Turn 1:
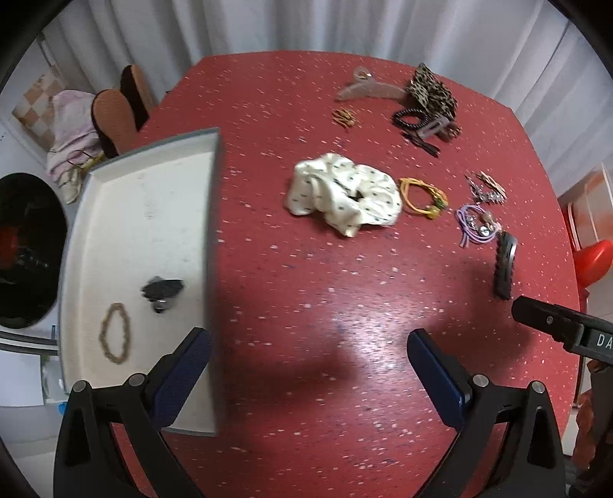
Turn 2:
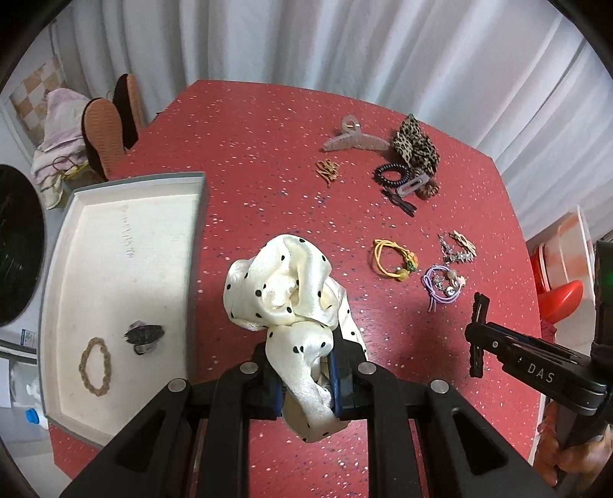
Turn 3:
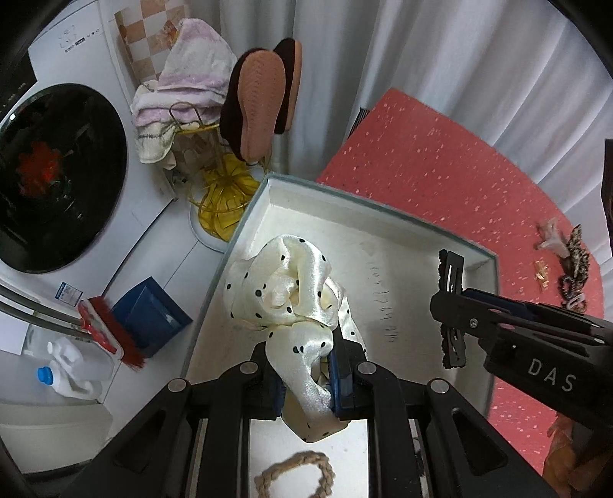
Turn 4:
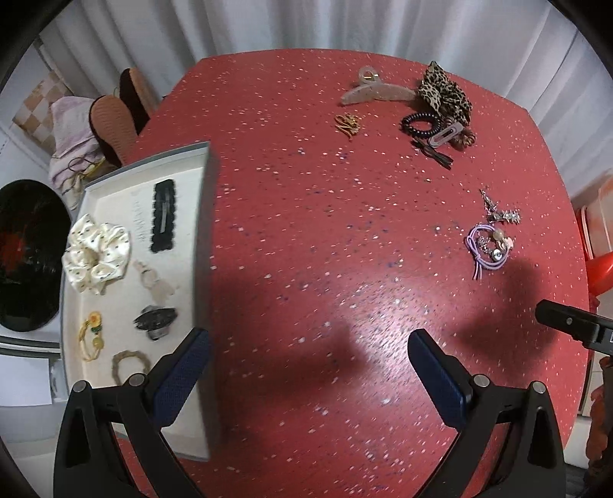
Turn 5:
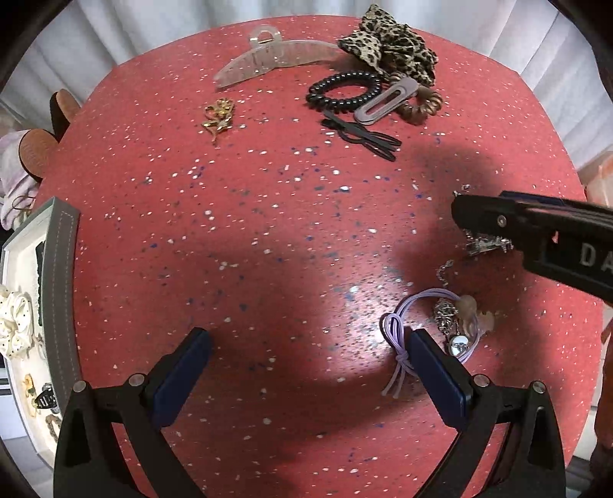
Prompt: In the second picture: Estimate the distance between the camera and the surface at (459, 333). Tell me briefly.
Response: The depth is 24.2 centimeters.

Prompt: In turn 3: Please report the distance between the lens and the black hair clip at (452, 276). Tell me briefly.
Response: I'd say 14.4 centimeters.

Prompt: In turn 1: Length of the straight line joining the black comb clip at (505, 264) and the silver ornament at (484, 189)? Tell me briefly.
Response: 10.8 centimeters or so.

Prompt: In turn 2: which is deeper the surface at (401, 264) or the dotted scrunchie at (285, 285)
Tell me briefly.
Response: The surface at (401, 264) is deeper.

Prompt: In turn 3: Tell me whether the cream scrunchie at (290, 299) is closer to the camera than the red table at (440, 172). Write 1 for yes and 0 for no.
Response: 1

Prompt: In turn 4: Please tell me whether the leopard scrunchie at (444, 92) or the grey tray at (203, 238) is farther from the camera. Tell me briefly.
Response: The leopard scrunchie is farther.

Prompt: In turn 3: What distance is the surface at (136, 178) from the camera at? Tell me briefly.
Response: 56.7 centimeters or so.

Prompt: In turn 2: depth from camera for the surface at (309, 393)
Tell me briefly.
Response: 7.2 centimeters.

